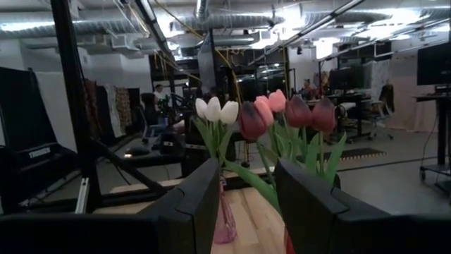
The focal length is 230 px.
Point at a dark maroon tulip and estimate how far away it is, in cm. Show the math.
Location: (298, 113)
Edges: (298, 97), (298, 127)
Size in pixels = 127 - 97 = 30 px
Actual size ≈ 4.2 cm
Distance from the camera = focal length * actual size / size in pixels = 230 * 4.2 / 30 = 32.2 cm
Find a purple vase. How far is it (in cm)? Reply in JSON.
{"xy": [226, 228], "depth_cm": 52.0}
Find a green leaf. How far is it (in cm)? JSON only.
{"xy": [335, 155], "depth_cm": 29.4}
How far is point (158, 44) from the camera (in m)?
5.212
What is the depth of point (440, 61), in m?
2.258
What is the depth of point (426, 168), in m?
2.620
